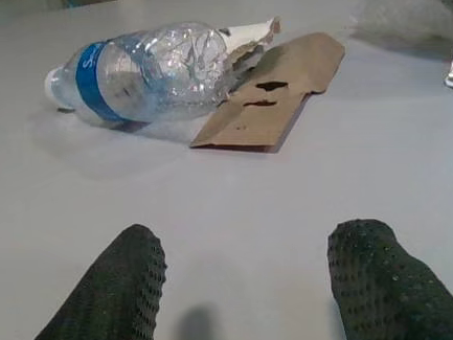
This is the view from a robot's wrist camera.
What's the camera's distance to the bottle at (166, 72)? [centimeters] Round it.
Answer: Approx. 24cm
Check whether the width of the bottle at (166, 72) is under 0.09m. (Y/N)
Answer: Y
